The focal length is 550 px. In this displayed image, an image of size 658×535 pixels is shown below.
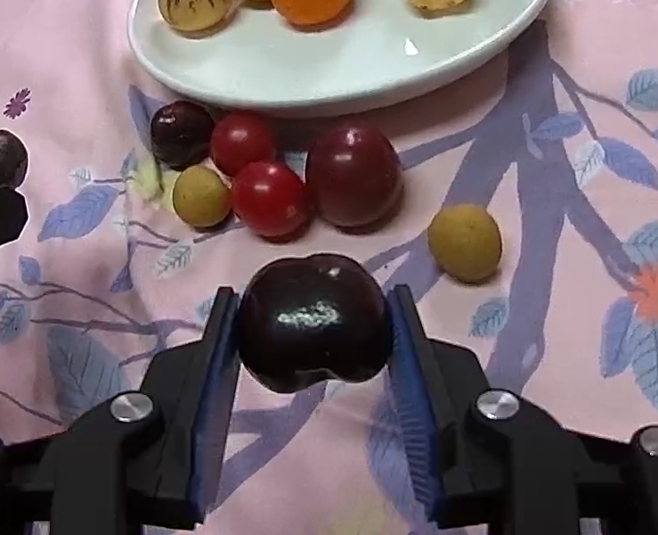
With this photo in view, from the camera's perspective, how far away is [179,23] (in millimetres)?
290

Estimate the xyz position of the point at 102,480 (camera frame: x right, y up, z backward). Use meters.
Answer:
(-0.030, -0.030, -0.066)

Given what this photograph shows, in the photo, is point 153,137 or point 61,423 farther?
point 153,137

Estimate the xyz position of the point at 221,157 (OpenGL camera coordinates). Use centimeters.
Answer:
(-4.8, 4.8, -23.5)

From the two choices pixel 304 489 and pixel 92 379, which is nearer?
pixel 304 489

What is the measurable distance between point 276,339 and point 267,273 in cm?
1.7

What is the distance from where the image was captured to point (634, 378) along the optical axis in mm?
166

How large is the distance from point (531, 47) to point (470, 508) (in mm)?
246

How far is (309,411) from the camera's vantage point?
7.46 inches

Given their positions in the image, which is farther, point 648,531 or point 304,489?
point 304,489

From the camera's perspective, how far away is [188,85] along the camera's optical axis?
9.42 inches

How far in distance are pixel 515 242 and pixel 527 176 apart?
3.2 cm

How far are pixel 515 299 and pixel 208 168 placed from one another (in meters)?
0.139

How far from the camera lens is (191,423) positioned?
82 millimetres

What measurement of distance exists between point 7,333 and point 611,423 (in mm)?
253

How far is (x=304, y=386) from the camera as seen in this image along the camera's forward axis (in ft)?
0.371

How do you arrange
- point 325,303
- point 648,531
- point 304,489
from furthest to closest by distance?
point 304,489, point 325,303, point 648,531

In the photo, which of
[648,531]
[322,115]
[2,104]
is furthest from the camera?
[2,104]

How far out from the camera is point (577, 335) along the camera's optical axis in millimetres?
181

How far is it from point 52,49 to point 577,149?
1.188 feet

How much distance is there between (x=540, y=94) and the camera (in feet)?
0.780

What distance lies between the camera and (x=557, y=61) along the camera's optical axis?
243mm

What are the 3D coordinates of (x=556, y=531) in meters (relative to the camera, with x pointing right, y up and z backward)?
(0.027, -0.033, -0.057)
